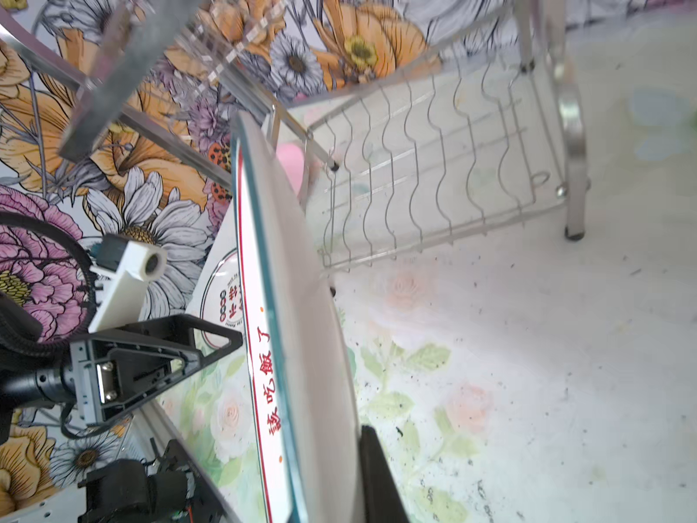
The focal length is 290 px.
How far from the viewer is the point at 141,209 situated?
25.65 inches

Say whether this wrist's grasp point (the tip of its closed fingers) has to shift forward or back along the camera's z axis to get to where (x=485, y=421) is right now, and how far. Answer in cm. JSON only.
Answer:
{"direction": "forward", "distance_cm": 19.4}

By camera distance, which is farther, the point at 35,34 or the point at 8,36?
the point at 35,34

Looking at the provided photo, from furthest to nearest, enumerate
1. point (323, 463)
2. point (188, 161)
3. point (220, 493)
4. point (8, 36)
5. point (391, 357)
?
point (220, 493) > point (391, 357) > point (188, 161) > point (8, 36) > point (323, 463)

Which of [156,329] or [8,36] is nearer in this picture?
[8,36]

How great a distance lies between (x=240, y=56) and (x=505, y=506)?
0.871m

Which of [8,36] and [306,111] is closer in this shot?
[8,36]

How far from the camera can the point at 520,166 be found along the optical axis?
0.355m

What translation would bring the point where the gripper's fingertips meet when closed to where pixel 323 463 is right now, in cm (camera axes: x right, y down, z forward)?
(-0.4, -1.2, -2.7)

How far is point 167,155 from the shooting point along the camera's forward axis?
675mm

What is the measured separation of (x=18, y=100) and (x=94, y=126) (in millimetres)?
504

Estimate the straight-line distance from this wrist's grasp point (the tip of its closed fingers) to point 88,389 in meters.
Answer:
0.231

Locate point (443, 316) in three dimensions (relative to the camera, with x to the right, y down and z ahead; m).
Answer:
(0.112, 0.062, 0.345)

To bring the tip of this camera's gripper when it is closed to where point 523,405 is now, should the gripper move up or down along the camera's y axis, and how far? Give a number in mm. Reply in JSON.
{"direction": "down", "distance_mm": 73}

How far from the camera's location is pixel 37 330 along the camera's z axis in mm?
256

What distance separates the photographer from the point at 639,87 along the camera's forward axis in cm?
31.3

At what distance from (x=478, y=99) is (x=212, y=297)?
0.586m

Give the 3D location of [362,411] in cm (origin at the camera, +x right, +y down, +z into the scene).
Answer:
(1.8, 17.7, 36.1)

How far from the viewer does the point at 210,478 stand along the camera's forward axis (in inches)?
18.47

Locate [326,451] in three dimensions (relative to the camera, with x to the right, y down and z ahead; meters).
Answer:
(-0.005, 0.042, 0.067)

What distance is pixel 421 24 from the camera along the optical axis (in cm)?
46.7

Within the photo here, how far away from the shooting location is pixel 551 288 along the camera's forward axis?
0.294 metres

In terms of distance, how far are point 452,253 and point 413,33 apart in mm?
350

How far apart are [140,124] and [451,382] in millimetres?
386

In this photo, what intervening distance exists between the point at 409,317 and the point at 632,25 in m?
0.393

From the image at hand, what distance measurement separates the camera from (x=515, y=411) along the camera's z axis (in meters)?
0.275

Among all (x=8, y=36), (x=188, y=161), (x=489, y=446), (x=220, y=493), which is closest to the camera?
(x=8, y=36)
